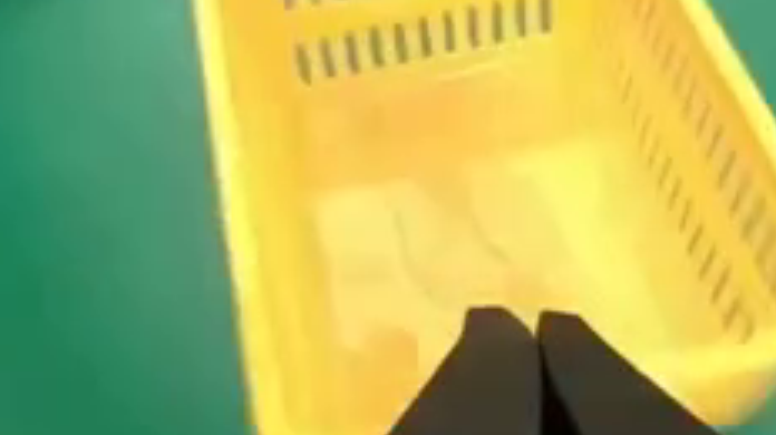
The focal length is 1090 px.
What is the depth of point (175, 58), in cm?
32.5
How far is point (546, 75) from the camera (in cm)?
31.3
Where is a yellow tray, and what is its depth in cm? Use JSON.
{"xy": [496, 135], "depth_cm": 30.1}
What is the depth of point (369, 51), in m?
0.303
